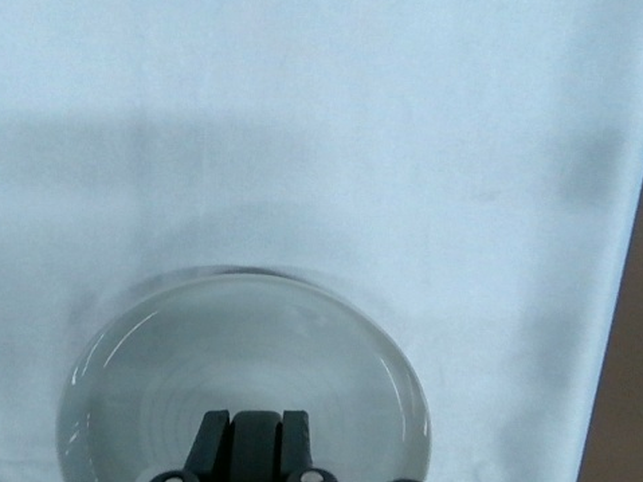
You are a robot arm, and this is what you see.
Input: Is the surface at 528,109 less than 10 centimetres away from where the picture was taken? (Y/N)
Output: N
